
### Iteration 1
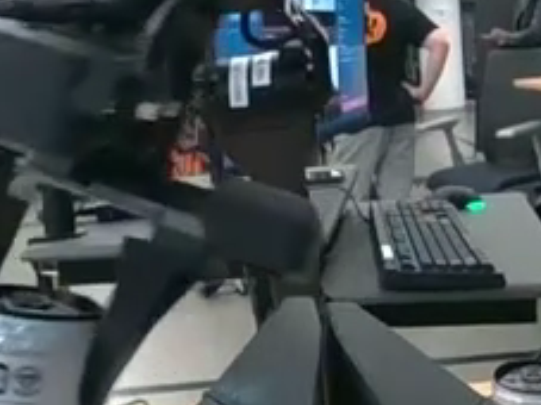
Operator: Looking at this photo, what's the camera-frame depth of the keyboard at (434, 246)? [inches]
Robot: Its depth is about 44.2 inches.
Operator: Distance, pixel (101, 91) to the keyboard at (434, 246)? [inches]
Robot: About 37.4 inches apart.

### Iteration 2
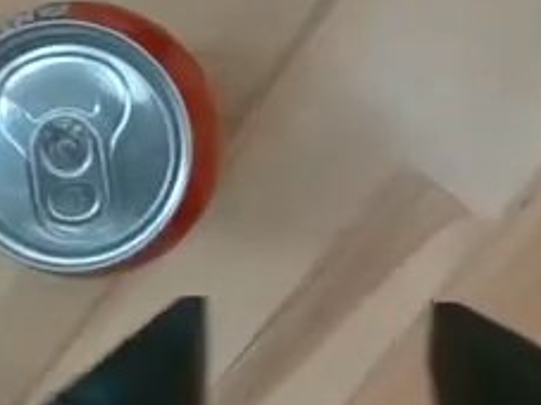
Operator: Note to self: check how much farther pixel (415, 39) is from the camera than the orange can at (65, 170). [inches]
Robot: Estimated 4.7 inches.
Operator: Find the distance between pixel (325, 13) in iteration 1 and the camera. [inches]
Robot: That's 55.1 inches.
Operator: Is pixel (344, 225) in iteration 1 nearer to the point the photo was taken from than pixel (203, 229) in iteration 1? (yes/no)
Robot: No.
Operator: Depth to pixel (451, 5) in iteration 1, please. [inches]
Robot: Maybe 194.3 inches.
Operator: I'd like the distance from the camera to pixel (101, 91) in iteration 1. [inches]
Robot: 8.8 inches.
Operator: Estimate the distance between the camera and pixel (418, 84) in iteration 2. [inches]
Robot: 11.2 inches, roughly.
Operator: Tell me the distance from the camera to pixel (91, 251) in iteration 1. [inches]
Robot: About 44.7 inches.
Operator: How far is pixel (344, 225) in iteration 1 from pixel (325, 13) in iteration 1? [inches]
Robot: Best guess: 15.1 inches.
